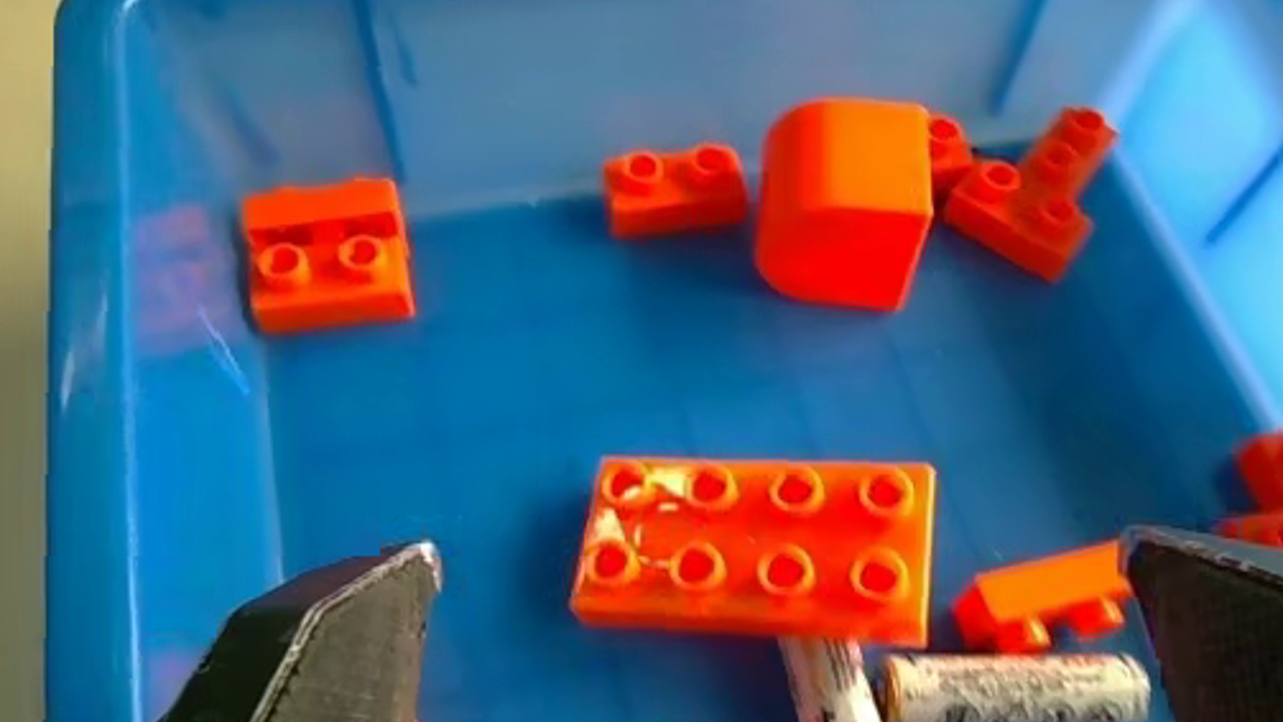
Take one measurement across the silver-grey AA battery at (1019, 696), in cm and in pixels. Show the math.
Actual size ≈ 4.9 cm
Endpoints: (883, 696), (1149, 696)
Apparent size = 1149 − 883 = 266 px
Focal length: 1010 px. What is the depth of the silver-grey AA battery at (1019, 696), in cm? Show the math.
Depth = focal length × actual size / apparent size = 1010 × 4.9 / 266 = 18.6 cm
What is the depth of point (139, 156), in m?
0.16
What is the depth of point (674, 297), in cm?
22.6
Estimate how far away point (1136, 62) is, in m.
0.24
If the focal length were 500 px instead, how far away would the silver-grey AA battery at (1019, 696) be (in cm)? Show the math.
Depth = focal length × actual size / apparent size = 500 × 4.9 / 266 = 9.2 cm
